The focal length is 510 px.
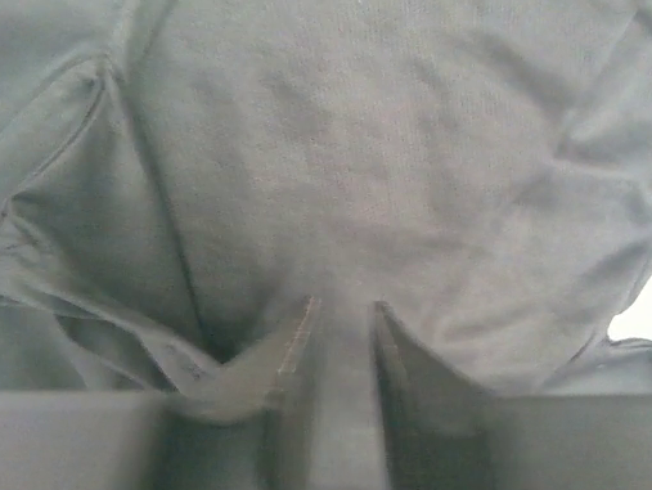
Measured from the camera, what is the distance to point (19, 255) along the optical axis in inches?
6.15

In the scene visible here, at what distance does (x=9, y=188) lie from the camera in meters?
0.15

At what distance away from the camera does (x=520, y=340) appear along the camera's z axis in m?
0.24

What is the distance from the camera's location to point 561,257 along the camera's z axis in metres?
0.23

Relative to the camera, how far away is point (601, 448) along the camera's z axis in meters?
0.03

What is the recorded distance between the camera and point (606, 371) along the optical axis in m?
0.26

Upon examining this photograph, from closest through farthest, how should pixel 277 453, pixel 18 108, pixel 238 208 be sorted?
1. pixel 277 453
2. pixel 18 108
3. pixel 238 208

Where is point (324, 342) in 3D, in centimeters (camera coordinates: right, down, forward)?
(0.0, 4.0, 20.9)

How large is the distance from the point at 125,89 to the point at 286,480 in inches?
4.87

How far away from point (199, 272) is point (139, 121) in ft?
0.18

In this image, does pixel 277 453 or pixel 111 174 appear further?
pixel 111 174

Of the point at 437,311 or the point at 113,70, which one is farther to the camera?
the point at 437,311

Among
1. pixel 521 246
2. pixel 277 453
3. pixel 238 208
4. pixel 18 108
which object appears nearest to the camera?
pixel 277 453

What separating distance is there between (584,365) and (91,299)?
23.5 centimetres

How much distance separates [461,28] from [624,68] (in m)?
0.08

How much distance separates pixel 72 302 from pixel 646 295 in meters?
0.26

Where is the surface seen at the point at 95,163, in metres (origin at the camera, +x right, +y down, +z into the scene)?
(-0.070, -0.025, 0.156)

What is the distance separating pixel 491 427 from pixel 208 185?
0.494 feet

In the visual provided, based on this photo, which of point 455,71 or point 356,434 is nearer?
point 455,71

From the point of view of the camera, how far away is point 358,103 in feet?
0.58

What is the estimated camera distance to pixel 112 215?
0.534ft

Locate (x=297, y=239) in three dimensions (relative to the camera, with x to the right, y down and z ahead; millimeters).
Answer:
(-10, -2, 189)

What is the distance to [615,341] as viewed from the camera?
25.7 cm
